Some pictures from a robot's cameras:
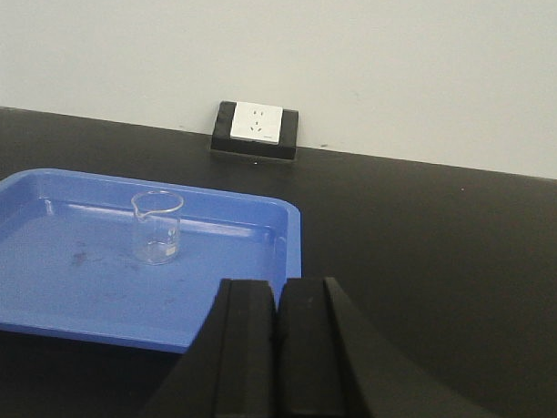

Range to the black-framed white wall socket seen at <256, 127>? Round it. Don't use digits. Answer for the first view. thirty-two inches
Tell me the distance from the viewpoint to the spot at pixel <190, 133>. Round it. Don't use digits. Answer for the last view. thirty-four inches
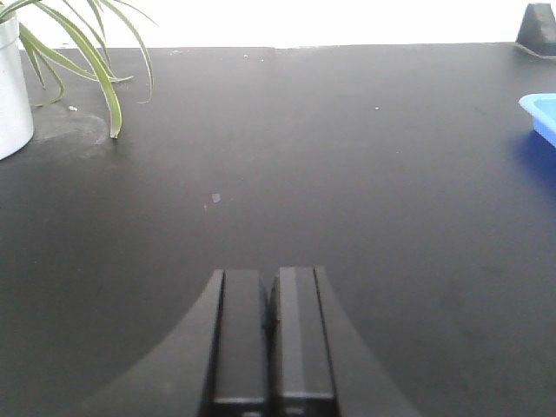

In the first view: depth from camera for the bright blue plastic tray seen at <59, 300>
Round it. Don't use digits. fifteen inches
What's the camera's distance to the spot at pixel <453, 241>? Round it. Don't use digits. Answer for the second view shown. fourteen inches
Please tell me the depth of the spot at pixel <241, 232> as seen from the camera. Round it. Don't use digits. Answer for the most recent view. fourteen inches
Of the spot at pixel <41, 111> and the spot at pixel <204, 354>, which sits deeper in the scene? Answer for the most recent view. the spot at pixel <41, 111>
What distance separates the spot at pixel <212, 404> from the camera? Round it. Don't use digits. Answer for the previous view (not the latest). three inches
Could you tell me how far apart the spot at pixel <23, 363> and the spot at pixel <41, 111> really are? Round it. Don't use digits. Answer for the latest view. sixteen inches
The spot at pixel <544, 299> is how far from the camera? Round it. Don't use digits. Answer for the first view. nineteen inches
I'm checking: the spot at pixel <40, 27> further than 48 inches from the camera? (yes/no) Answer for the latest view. no
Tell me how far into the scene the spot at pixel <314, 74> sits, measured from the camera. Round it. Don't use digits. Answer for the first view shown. thirty-two inches
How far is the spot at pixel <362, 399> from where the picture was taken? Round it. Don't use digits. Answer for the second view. three inches
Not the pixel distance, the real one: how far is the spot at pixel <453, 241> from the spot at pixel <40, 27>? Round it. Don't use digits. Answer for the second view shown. thirty-two inches
